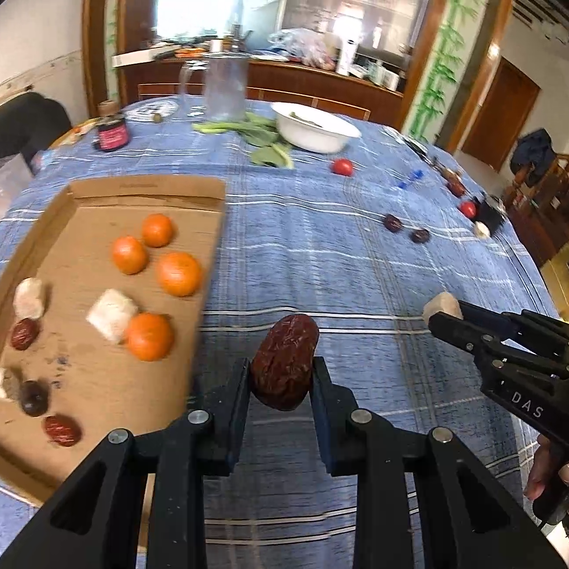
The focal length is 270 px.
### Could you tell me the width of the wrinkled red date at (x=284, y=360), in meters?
0.026

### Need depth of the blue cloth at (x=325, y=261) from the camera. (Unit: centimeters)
25.8

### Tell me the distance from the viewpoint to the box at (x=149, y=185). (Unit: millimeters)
248

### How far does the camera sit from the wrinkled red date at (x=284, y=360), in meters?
0.109

